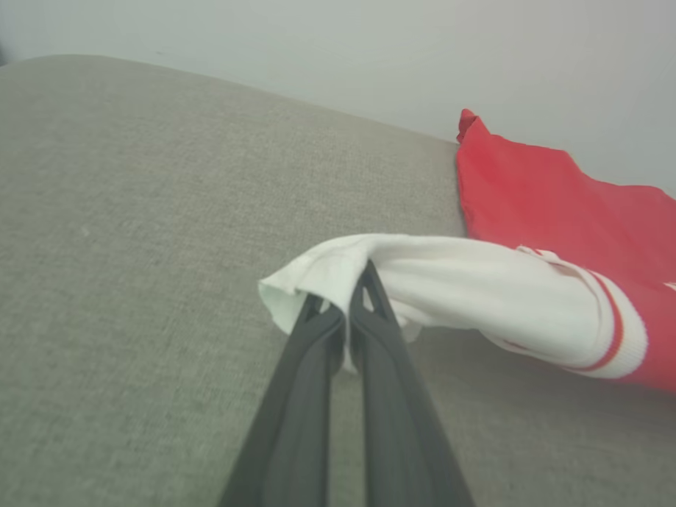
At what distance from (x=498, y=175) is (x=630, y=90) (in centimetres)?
38.7

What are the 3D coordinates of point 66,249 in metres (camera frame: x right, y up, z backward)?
(-0.130, 0.002, -0.176)

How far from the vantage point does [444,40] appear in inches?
18.96

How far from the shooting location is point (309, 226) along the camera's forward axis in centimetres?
22.0

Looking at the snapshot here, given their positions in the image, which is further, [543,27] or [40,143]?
[543,27]

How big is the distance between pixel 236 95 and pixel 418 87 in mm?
303

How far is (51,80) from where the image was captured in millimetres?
294

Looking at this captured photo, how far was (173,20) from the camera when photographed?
1.675ft

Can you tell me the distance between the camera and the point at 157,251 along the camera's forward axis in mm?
185

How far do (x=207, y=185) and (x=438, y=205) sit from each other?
16.2 centimetres

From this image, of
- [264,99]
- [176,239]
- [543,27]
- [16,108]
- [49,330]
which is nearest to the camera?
[49,330]

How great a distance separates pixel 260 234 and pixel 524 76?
498 millimetres

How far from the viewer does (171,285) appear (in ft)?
0.57

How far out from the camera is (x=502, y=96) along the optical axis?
0.52 meters

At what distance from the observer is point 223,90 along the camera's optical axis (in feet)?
1.14

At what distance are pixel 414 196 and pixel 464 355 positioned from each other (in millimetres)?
131

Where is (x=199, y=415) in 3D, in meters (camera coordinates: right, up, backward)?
(-0.051, -0.060, -0.138)

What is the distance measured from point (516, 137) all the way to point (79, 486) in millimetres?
634

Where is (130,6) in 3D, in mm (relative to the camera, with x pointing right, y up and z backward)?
(-299, 356, -505)

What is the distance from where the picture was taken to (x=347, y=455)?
13.6 cm

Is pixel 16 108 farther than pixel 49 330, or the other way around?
pixel 16 108

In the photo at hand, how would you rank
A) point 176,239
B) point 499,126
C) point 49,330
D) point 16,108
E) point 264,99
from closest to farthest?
1. point 49,330
2. point 176,239
3. point 16,108
4. point 264,99
5. point 499,126

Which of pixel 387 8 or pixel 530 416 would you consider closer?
pixel 530 416
